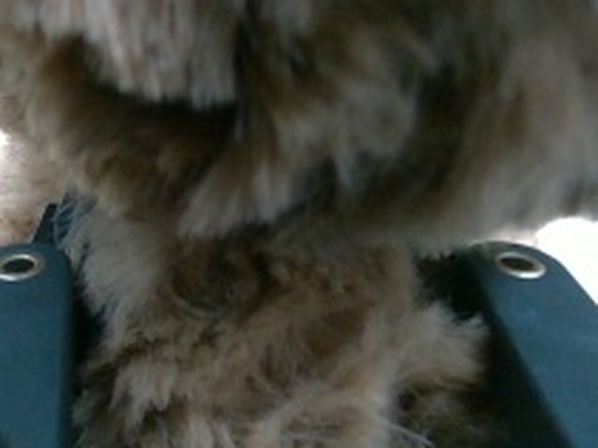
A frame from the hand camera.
- So how far is the bear seen at (279, 418) from the spot at (347, 423)? Use cm.
- 0.7 cm
- I want to know how far the bear seen at (279, 418) is from the camera. Use cm.
- 7.0 cm
- Could you check if the spot at (12, 353) is closer to the camera than 10 cm? True or false?
- true
